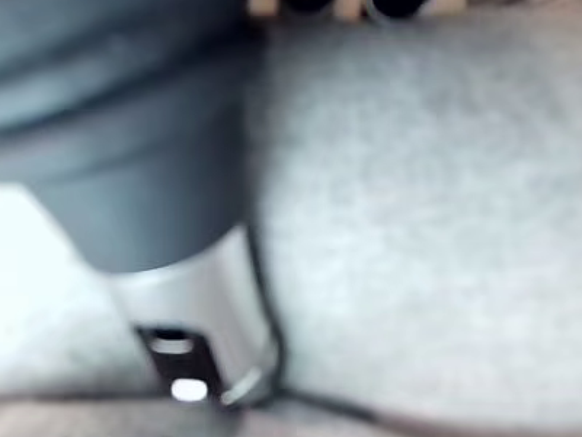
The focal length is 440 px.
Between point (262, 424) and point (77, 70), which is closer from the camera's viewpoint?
point (77, 70)

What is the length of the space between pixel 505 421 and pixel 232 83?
102 millimetres

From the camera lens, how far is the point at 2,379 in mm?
100

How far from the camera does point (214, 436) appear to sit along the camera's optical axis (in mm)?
83

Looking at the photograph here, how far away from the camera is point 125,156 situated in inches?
2.43

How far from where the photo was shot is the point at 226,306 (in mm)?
79

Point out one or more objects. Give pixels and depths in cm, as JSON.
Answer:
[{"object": "cloth", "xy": [482, 209], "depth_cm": 7.9}]

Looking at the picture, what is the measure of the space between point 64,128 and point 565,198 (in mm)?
81

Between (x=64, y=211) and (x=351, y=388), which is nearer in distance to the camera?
(x=64, y=211)

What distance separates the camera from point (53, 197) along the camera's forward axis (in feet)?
0.213

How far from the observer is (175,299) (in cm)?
7.5

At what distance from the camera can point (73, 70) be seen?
0.061 metres

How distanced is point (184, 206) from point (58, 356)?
0.201 ft

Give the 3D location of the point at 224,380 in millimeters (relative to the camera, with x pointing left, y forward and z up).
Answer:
(13, 86, -31)

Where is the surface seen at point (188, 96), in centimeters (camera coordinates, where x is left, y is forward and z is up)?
(1.5, 6.3, 1.8)

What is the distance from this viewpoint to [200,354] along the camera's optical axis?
0.081 meters

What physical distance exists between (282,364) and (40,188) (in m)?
0.056

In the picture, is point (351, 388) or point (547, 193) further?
point (351, 388)
